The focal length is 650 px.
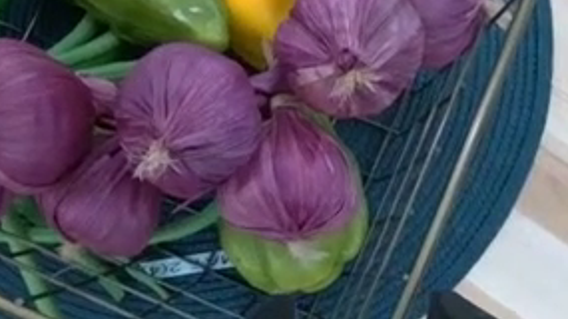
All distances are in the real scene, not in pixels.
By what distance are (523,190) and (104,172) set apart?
21.1 centimetres

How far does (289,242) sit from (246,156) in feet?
0.126

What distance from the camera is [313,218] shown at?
9.11 inches

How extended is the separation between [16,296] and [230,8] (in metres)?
0.180

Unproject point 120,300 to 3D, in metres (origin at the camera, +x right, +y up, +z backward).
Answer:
(-0.082, -0.071, -0.324)

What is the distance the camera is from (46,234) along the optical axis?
1.041ft

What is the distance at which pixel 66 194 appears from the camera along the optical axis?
24.0cm

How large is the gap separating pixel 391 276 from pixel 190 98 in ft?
0.524

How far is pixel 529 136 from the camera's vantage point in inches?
13.20

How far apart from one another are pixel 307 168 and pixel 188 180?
4.2 cm

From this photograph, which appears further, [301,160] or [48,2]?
[48,2]

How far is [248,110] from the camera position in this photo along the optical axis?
219mm

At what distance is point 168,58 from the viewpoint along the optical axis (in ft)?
0.709

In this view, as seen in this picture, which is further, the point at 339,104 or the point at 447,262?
the point at 447,262

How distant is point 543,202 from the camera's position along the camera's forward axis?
0.330 metres

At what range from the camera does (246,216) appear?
9.10 inches

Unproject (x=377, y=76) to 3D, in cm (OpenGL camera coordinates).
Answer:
(3.2, 2.8, -22.5)

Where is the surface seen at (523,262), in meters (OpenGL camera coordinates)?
(0.122, -0.052, -0.324)

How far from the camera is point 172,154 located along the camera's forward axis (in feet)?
0.694

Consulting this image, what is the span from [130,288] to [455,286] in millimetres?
163
